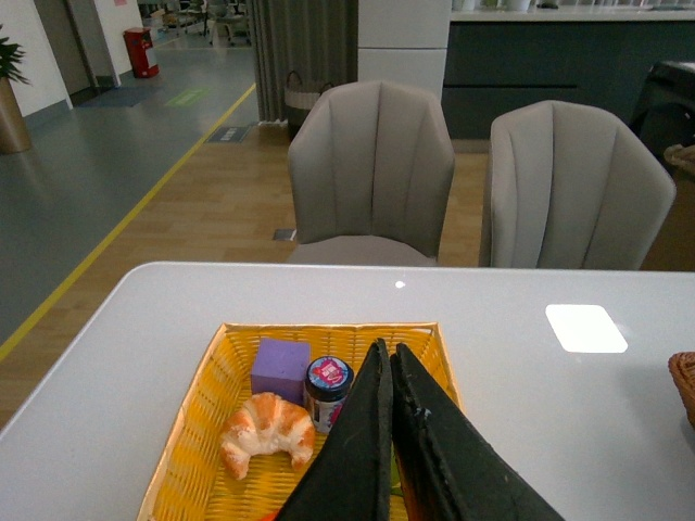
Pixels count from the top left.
1. Depth of the yellow tray at (201,434) from the viewer? A rough figure will do. If it isn't there, say "missing".
about 427 millimetres
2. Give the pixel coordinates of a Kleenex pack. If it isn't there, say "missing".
missing
